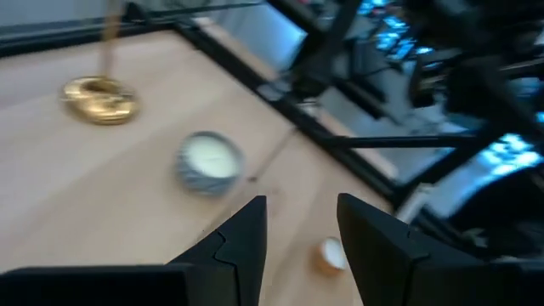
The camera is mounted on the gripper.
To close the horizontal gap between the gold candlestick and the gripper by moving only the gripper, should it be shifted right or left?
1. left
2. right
1.

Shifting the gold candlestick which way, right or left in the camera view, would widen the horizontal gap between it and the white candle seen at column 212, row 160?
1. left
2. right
1.

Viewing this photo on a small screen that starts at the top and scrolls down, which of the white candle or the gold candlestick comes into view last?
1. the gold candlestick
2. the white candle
2.

